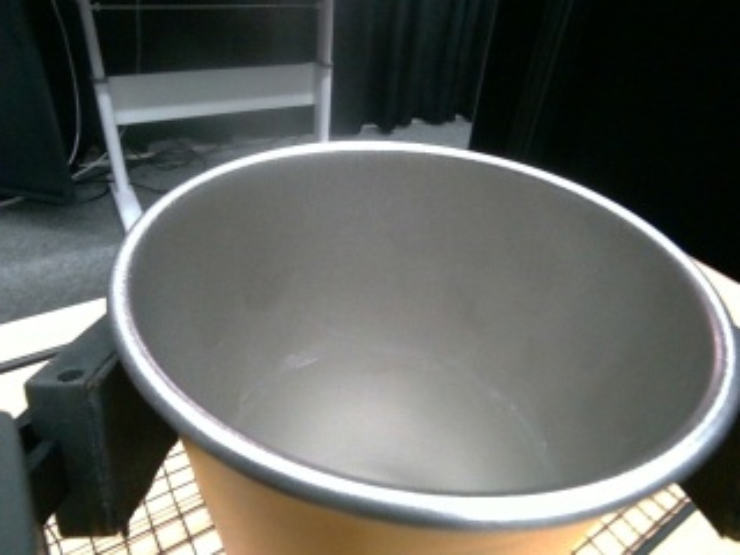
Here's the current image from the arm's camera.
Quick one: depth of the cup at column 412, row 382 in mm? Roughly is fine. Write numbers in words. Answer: One hundred thirty-nine millimetres.
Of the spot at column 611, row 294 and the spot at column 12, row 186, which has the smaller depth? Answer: The spot at column 611, row 294.
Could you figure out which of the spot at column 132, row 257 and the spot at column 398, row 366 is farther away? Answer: The spot at column 398, row 366.
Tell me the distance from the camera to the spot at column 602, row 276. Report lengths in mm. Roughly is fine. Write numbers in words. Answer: Ninety-six millimetres.
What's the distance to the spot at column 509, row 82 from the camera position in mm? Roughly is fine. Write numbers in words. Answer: One thousand three hundred ninety-five millimetres.
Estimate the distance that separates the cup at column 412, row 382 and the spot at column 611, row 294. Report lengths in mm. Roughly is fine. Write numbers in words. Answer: Sixty-one millimetres.
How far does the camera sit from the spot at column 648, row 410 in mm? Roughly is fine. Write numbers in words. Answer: Seventy-nine millimetres.
